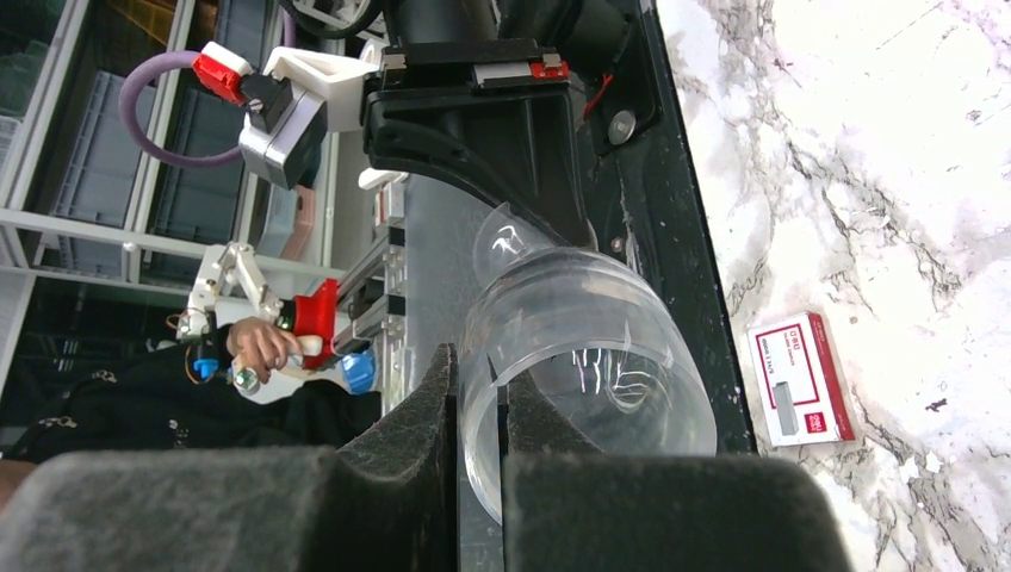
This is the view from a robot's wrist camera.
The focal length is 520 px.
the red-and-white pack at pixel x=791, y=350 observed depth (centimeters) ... 28.2
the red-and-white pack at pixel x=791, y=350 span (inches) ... 2.6
